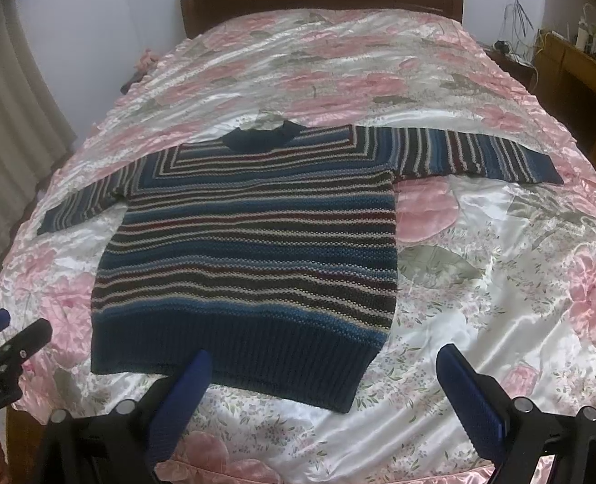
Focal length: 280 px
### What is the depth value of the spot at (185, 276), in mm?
392

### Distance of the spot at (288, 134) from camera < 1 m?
yes

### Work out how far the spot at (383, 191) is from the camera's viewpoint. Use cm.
43.5

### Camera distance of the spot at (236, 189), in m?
0.516

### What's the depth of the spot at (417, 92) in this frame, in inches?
25.8

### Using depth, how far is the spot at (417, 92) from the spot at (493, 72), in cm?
49.6

